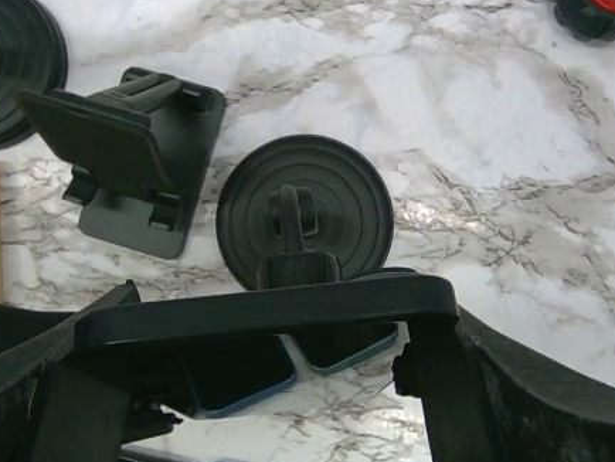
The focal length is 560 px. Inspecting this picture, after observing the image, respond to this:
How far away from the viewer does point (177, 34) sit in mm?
366

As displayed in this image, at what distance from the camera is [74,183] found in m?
0.330

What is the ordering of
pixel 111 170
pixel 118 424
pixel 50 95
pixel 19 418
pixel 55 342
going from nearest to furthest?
1. pixel 19 418
2. pixel 55 342
3. pixel 118 424
4. pixel 50 95
5. pixel 111 170

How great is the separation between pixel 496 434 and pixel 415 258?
0.277 meters

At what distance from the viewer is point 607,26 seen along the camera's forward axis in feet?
1.099

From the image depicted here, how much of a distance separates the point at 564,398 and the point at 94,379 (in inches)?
3.38

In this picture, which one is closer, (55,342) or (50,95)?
(55,342)

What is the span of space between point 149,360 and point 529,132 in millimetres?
306

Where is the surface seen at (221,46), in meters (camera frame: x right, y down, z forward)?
(-0.057, -0.122, 0.365)

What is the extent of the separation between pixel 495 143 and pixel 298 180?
130 millimetres

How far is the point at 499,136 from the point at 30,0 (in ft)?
1.044

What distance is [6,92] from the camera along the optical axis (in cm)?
35.2

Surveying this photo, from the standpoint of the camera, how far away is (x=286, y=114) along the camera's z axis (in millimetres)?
363

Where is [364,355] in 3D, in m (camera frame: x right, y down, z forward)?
(0.013, 0.028, 0.128)

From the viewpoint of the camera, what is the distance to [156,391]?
14.0cm

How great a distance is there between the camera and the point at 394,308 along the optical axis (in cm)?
9.6

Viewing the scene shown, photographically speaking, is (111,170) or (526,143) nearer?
(111,170)

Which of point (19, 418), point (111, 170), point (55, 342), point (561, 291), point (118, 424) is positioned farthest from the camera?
point (561, 291)

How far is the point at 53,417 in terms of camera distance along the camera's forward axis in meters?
0.093

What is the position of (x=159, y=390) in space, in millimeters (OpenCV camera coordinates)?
(-37, 40, 140)

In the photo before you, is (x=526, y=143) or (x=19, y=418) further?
(x=526, y=143)

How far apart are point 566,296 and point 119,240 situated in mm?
289

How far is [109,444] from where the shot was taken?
12.0cm
